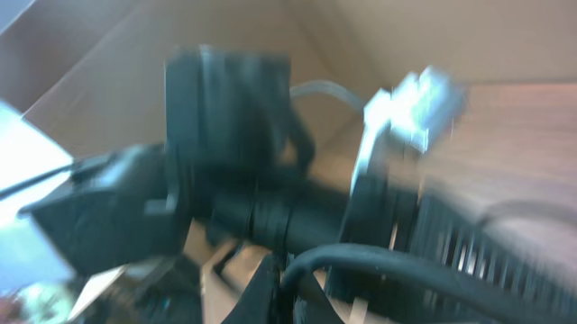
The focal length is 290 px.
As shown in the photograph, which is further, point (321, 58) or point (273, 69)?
point (321, 58)

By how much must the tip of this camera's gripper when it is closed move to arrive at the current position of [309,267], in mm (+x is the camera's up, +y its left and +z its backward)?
(6, -7, 17)

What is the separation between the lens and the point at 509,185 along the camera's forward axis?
40.7 centimetres

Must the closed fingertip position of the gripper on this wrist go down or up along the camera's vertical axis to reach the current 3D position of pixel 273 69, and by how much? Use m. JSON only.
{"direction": "up", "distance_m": 0.083}

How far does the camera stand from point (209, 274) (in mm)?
804

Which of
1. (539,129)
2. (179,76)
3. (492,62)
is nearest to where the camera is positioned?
(179,76)

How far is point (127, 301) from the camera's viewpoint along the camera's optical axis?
2209 mm

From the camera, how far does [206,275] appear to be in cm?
80.7

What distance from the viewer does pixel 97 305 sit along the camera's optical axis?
6.873 feet

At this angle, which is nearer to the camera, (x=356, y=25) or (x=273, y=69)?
(x=273, y=69)

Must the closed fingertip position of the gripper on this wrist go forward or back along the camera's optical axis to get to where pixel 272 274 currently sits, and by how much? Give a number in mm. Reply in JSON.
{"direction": "back", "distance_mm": 20}

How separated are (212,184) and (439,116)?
5.20 inches

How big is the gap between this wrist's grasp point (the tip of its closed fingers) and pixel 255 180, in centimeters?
8.3

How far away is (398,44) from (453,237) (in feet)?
2.364

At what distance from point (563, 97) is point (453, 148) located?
166 millimetres

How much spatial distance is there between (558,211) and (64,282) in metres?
0.484

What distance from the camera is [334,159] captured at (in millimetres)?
790

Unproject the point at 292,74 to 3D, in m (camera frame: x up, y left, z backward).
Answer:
(0.243, -0.019, -0.817)

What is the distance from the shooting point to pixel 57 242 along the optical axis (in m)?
0.156

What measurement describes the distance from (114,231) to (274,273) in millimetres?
121

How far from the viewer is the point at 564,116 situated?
16.77 inches

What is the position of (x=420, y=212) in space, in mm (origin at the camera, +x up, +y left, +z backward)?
(-23, -61, -131)

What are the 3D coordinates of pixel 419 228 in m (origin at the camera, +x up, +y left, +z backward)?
(-0.030, -0.060, -0.130)

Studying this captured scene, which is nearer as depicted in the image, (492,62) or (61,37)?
(492,62)

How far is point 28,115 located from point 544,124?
1.042 meters

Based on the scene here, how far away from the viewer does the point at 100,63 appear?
2.297 feet

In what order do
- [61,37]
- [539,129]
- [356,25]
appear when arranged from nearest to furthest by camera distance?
[539,129]
[61,37]
[356,25]
